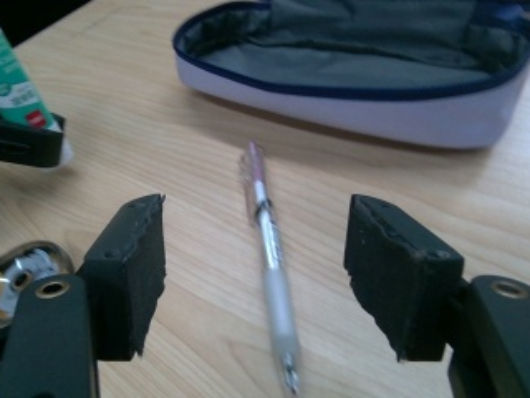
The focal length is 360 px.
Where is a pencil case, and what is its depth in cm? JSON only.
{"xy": [403, 70], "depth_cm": 24.3}
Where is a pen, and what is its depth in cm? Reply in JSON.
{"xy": [259, 208], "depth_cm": 19.3}
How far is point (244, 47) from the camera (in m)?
0.308
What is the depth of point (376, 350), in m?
0.145
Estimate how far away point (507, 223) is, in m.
0.168
